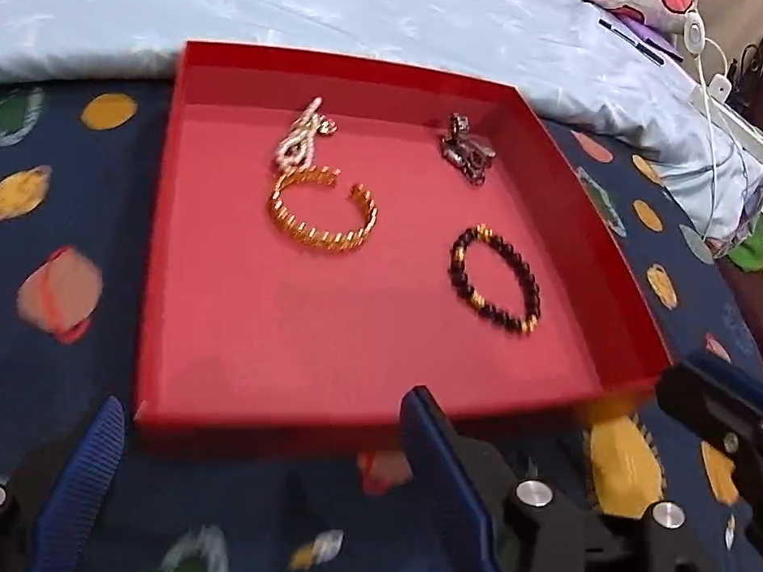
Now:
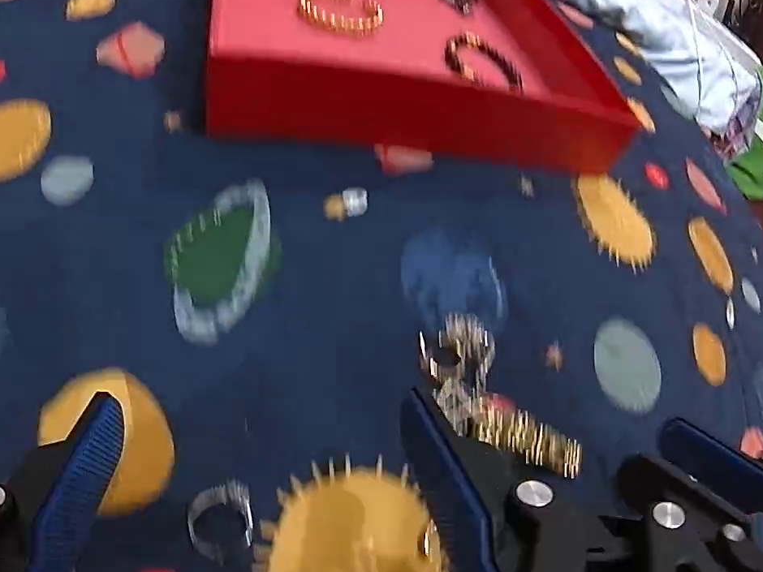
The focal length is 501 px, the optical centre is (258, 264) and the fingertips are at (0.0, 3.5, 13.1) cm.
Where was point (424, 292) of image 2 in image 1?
out of view
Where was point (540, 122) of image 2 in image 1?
[559, 408]
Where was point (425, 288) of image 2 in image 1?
out of view
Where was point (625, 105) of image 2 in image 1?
[657, 332]
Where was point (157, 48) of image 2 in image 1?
[91, 289]
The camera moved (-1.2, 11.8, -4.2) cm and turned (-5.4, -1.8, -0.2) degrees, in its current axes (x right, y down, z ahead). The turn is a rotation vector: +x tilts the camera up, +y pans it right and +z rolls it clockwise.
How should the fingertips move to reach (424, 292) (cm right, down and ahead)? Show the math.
In image 1: out of view, so can't triangulate
Estimated depth ~ 19.9 cm
Right of the camera ~ 6.9 cm
Down from the camera ~ 1.2 cm
Offset = (right, down, depth) - fingertips = (6.9, 1.2, 19.9) - (0.0, 3.5, 13.1) = (6.9, -2.3, 6.8) cm
Is that point where the fingertips would close? no
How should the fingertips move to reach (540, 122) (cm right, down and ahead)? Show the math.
In image 1: (559, 408)
Lens distortion: too large to triangulate
Estimated depth ~ 21.8 cm
Right of the camera ~ 14.4 cm
Down from the camera ~ -7.2 cm
Offset = (right, down, depth) - fingertips = (14.4, -7.2, 21.8) - (0.0, 3.5, 13.1) = (14.4, -10.7, 8.7) cm
Is that point where the fingertips would close? no
